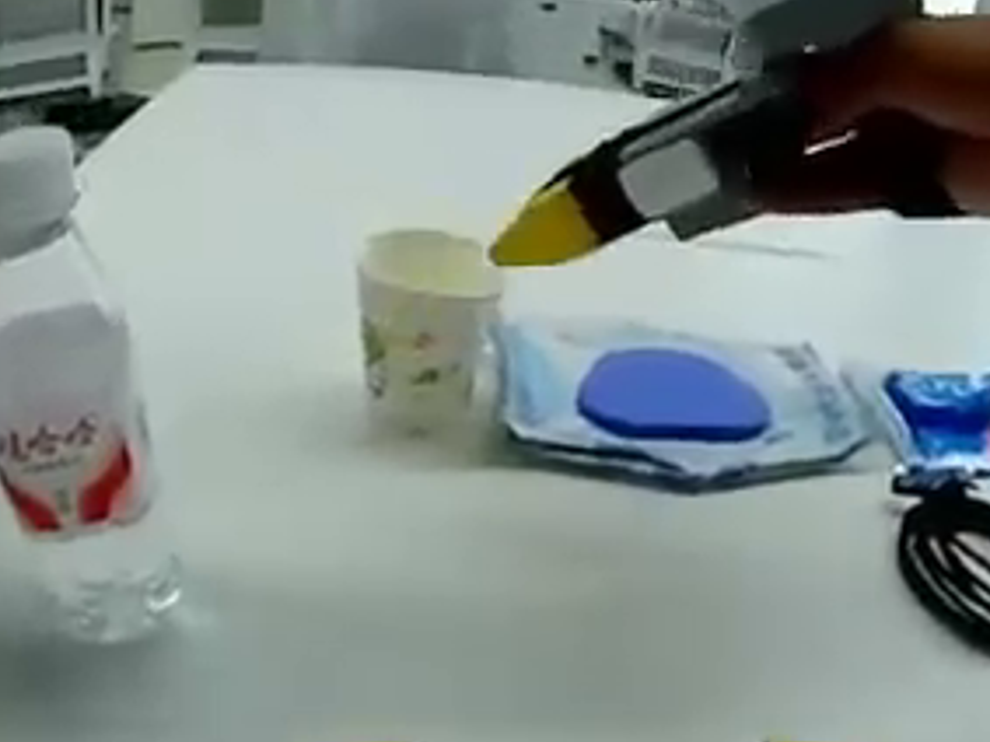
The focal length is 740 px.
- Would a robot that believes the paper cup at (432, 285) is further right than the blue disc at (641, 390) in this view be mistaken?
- yes
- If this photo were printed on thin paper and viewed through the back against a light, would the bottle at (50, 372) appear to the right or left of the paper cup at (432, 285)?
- right
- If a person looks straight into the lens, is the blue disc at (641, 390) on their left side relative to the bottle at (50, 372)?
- yes
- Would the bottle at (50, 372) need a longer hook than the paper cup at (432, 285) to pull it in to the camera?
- no
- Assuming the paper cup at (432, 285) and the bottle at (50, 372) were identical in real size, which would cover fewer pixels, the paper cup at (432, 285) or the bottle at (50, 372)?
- the paper cup
